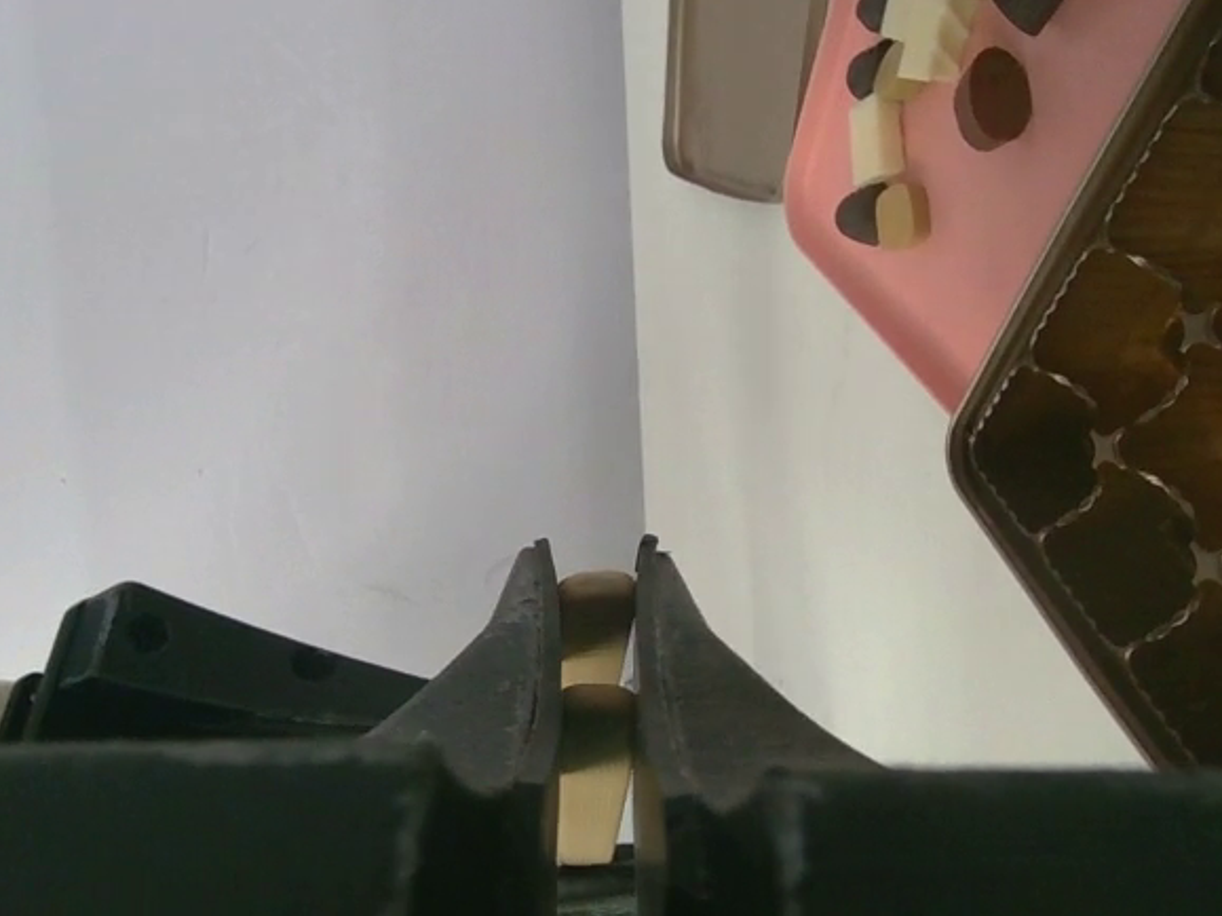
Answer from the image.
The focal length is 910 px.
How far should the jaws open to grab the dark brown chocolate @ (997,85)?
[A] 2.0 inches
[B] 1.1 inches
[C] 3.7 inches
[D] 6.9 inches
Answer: [B]
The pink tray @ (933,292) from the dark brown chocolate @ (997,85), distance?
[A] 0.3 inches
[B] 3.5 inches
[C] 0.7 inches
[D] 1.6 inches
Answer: [B]
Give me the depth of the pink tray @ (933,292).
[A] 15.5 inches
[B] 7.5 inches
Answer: [A]
